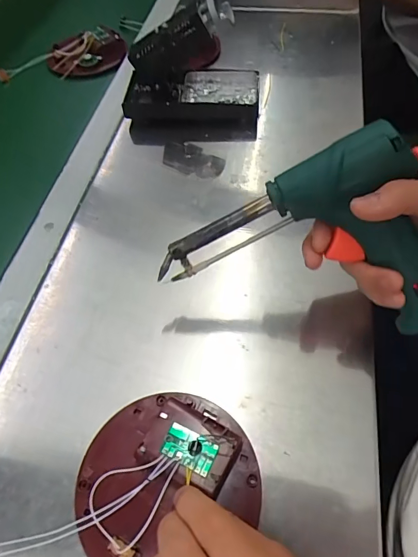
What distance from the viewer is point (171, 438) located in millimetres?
266

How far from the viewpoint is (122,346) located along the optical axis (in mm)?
329

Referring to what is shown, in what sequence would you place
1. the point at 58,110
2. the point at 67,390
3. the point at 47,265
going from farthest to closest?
the point at 58,110
the point at 47,265
the point at 67,390

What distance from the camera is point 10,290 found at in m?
0.37

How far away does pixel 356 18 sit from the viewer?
2.186 ft

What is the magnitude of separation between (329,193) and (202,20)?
0.970 feet

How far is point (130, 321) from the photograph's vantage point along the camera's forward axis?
341 mm

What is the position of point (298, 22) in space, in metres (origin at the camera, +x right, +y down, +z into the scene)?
(0.147, -0.423, 0.654)

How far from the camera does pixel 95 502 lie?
0.25 meters

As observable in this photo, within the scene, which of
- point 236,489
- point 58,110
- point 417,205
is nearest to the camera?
point 417,205

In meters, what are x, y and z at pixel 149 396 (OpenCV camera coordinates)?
(-0.045, 0.090, 0.300)

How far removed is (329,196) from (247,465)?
190 millimetres

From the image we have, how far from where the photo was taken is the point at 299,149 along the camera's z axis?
475 mm

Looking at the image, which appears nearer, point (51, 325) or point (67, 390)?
point (67, 390)

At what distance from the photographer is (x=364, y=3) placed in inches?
29.02

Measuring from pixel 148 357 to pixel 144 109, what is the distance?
320 mm

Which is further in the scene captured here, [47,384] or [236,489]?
[47,384]

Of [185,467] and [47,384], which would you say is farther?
[47,384]

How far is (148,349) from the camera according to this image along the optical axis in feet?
1.08

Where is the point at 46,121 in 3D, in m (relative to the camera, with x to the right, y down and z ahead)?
(-0.260, -0.251, 0.633)

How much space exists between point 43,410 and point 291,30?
662mm

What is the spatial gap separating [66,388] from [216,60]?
1.694 ft

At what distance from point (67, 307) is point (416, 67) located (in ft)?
2.92
